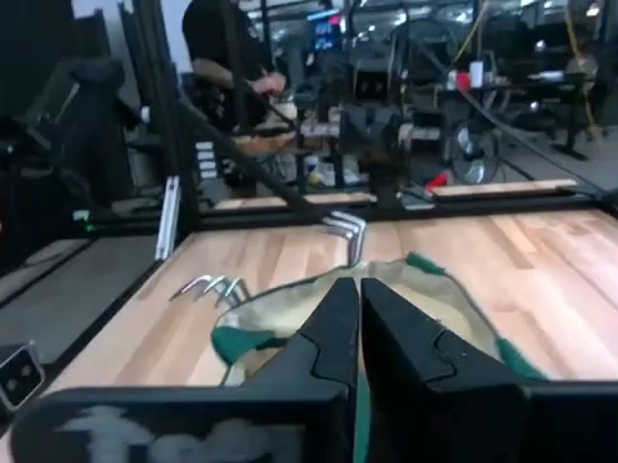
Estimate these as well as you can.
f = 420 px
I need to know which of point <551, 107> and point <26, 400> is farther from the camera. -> Point <551, 107>, it's more distant.
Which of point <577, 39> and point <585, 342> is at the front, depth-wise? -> point <585, 342>
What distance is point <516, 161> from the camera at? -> Close to 3.95 m.
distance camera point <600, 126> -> 4.43 m.
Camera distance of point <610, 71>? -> Looks like 4.21 m.
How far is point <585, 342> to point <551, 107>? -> Just about 4.71 m.
